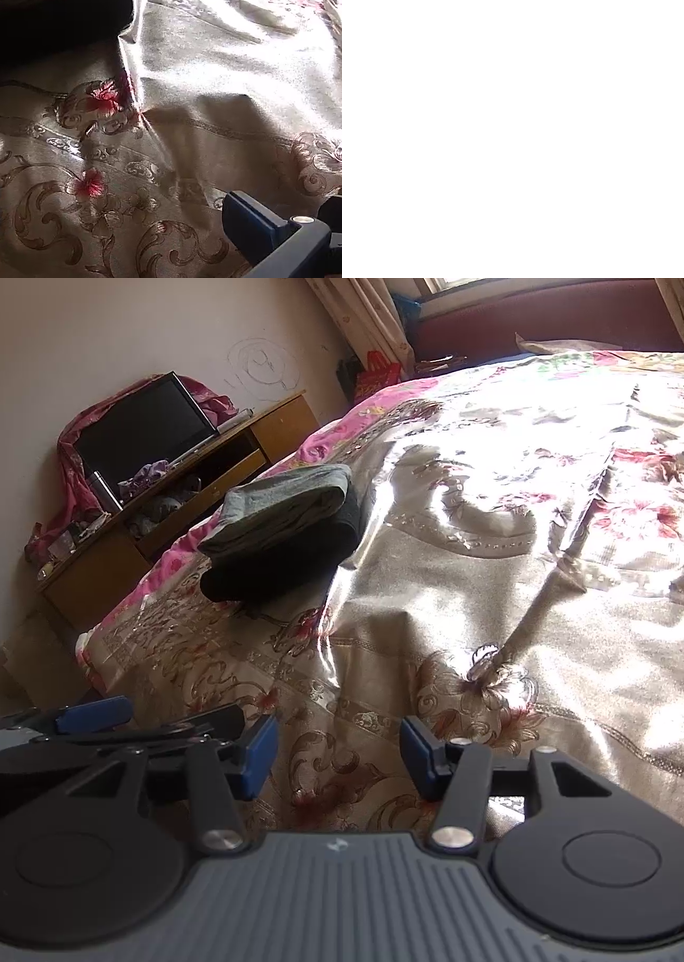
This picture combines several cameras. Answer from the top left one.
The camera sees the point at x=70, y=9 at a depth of 37.5 centimeters.
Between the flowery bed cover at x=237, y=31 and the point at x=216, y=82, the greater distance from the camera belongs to the flowery bed cover at x=237, y=31.
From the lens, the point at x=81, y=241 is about 25.3 centimeters away.
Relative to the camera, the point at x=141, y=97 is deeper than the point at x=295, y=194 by 6.3 centimeters.
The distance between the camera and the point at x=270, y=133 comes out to 28.8 centimeters.
